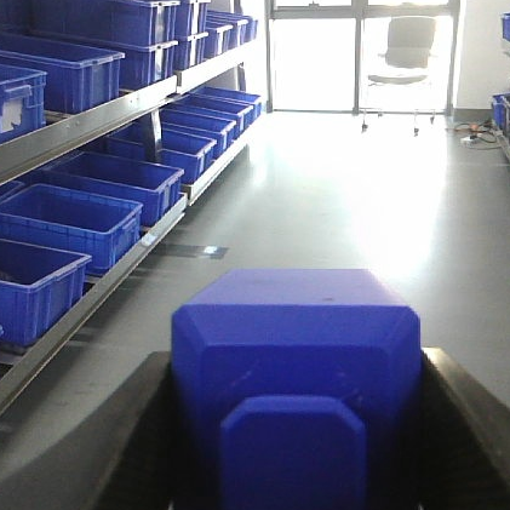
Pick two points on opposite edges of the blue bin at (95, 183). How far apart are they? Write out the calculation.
Actual size: about 55.1 cm
Endpoints: (44, 173), (176, 199)
Size in the image = sqrt((176 - 44)^2 + (199 - 173)^2) = 135 px
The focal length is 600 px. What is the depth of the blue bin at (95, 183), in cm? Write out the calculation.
Distance = focal length * actual size / size in the image = 600 * 55.1 / 135 = 244.9 cm
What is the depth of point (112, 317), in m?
2.223
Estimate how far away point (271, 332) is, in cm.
9.8
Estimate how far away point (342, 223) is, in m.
3.112
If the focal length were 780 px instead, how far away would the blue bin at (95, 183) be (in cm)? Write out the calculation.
Distance = focal length * actual size / size in the image = 780 * 55.1 / 135 = 318.4 cm
